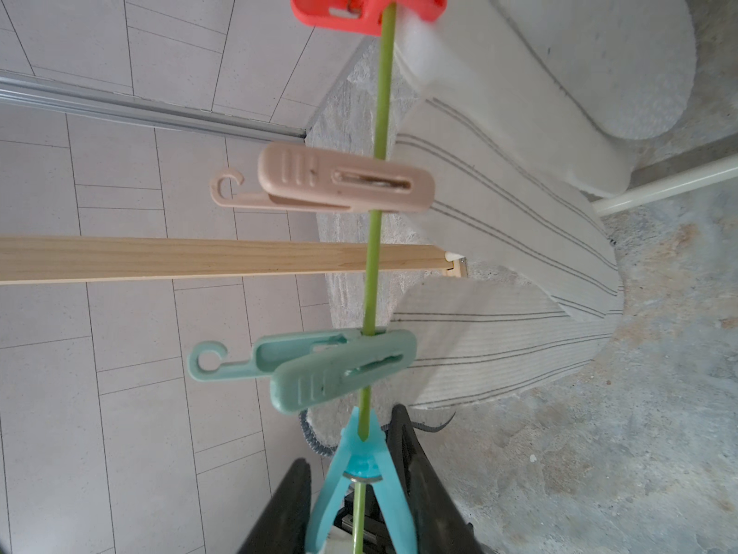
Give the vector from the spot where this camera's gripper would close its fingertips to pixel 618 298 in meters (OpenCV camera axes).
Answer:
(0.207, -0.038, 0.169)

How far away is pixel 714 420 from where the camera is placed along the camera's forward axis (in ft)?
0.77

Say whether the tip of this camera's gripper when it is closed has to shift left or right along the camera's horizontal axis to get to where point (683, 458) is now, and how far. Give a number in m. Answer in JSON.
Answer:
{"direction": "right", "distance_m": 0.250}

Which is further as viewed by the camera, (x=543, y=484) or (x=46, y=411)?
(x=46, y=411)

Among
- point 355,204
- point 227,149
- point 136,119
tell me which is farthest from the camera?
point 227,149

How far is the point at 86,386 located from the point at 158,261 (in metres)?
0.48

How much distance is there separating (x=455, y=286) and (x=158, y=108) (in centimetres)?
70.6

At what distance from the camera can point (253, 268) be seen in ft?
0.83

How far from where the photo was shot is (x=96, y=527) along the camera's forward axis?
479 millimetres

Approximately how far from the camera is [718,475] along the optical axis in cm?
23.3

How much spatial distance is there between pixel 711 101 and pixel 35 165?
845 millimetres

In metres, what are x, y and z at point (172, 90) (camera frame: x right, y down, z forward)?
(-0.367, -0.323, 0.578)

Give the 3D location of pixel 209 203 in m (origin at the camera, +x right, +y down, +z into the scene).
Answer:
(-0.340, -0.144, 0.650)

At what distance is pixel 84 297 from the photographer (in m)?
0.52

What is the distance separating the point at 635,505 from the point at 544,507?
9.2 centimetres

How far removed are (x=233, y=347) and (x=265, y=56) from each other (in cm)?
51.6

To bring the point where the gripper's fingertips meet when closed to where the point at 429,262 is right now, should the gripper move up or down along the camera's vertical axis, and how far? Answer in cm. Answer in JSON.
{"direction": "up", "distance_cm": 7.0}

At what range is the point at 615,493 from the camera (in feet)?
0.93

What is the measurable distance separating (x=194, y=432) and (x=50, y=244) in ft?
1.69

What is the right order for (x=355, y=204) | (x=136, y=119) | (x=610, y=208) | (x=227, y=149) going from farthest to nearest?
1. (x=227, y=149)
2. (x=136, y=119)
3. (x=610, y=208)
4. (x=355, y=204)

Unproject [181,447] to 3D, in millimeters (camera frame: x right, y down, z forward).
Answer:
(-358, 303, 562)

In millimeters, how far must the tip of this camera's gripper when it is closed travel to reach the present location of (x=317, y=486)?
718

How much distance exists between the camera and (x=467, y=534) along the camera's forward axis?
6.2 cm

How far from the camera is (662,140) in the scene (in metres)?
0.25

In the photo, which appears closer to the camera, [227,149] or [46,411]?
[46,411]

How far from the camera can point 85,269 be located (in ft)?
0.63

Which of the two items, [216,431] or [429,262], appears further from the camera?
[216,431]
